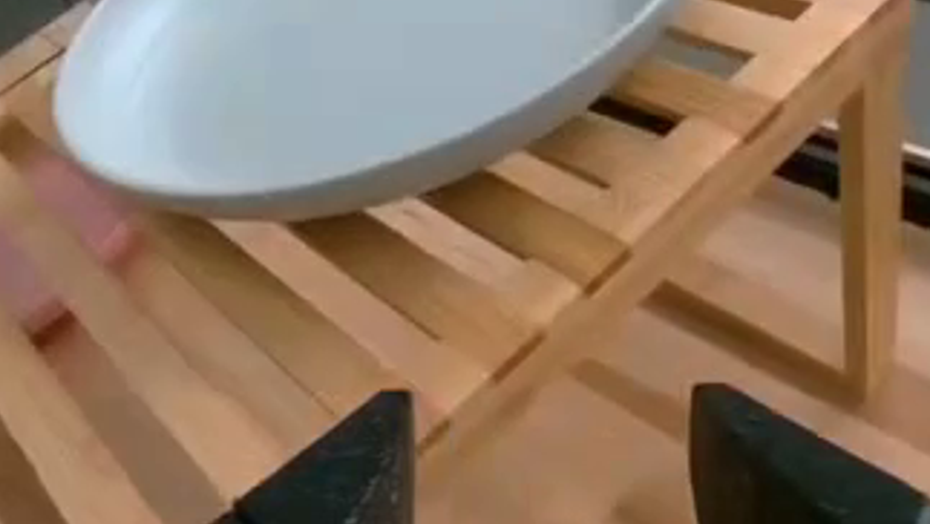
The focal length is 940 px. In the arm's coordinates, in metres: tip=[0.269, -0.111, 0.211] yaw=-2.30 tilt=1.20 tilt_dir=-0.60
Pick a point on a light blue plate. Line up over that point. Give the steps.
Light blue plate: pixel (395, 7)
Spot straight below the gripper: below the picture
Offset right in the picture: about -0.045 m
Offset up in the picture: about 0.202 m
Picture right, in the arm's axes = (cos(yaw), sin(yaw)) = (cos(-2.30), sin(-2.30)) = (-0.666, -0.746)
Picture up, in the arm's axes = (-sin(yaw), cos(yaw)) = (0.746, -0.666)
Move = offset right * picture right + offset up * picture up = -0.045 * (-0.666, -0.746) + 0.202 * (0.746, -0.666) = (0.181, -0.101) m
New position = tip + move = (0.269, -0.111) + (0.181, -0.101) = (0.450, -0.212) m
Length of the move = sqrt(0.181^2 + (-0.101)^2) = 0.207 m
Lined up already (within 0.02 m)? 0.207 >= 0.02, so no
